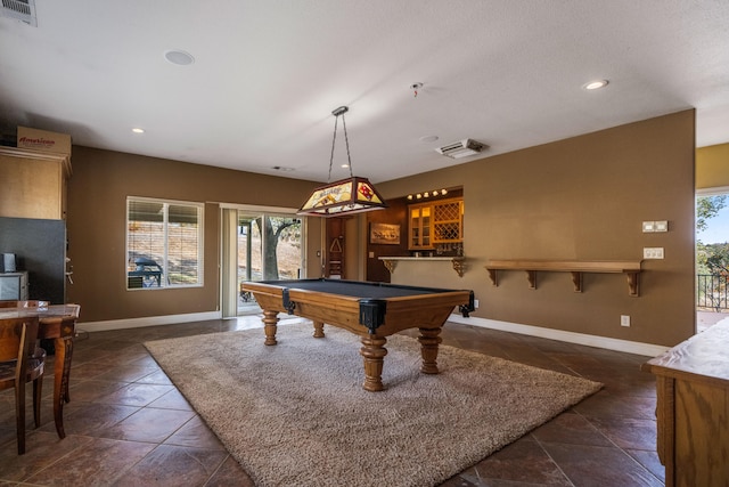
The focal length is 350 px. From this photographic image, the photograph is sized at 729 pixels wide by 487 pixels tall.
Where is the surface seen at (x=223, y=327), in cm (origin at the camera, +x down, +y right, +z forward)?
(129, -216, 541)

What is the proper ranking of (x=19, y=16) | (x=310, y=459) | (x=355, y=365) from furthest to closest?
(x=355, y=365), (x=19, y=16), (x=310, y=459)

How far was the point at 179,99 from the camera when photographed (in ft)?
11.8

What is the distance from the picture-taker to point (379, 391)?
2.82 meters

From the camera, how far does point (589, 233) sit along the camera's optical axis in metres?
4.51

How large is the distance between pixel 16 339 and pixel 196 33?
221 cm

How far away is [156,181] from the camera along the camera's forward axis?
5703 millimetres

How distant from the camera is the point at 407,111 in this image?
12.7ft

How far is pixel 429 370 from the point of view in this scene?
3.26 metres

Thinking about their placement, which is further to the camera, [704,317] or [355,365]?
[704,317]

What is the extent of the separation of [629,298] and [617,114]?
211cm

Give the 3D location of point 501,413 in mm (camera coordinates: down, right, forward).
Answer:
(1173, 949, 2438)

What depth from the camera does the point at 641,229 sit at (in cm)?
409

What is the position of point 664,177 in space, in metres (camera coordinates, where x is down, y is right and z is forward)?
(-0.74, 3.34, 3.93)

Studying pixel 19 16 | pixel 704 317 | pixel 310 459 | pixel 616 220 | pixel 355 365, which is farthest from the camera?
pixel 704 317

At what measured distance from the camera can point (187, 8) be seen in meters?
2.26

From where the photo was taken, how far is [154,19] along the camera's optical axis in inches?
93.1

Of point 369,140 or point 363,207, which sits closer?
point 363,207

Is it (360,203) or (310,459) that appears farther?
(360,203)

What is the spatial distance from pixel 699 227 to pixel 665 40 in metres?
4.63

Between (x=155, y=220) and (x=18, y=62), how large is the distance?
10.2ft

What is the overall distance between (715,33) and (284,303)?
13.3 ft

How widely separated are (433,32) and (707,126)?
420 centimetres
